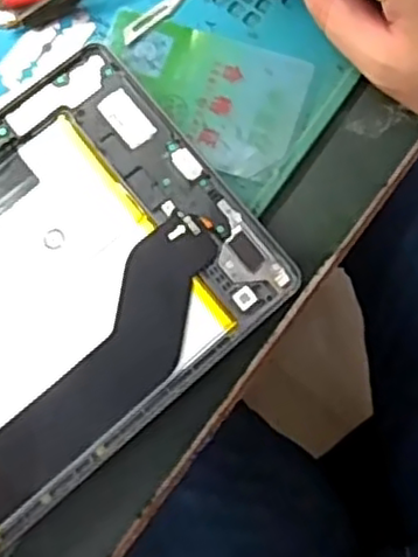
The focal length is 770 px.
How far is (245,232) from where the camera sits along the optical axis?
0.292 meters

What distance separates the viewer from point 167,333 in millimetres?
292

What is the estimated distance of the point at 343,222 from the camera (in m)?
0.299

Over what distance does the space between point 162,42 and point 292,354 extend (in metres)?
0.782

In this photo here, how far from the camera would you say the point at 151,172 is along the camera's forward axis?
0.298 meters

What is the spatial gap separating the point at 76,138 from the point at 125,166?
23mm

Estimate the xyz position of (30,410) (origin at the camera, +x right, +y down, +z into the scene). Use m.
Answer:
(-0.061, 0.044, 0.295)

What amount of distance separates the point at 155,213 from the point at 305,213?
57 millimetres

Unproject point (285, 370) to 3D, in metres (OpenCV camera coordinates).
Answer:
(0.105, 0.120, 1.064)

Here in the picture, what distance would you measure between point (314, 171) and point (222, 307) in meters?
0.064

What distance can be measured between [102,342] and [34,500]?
0.183 feet

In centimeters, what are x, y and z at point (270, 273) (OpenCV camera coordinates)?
(2.3, -0.2, 29.0)

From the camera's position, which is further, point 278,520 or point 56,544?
point 278,520

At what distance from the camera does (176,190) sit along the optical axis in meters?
0.296

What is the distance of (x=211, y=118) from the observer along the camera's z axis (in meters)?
0.304

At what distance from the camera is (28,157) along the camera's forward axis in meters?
0.305

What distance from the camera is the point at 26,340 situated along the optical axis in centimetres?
29.9

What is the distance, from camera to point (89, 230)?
0.299m

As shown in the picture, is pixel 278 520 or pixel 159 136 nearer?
pixel 159 136

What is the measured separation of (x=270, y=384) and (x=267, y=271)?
0.799 metres
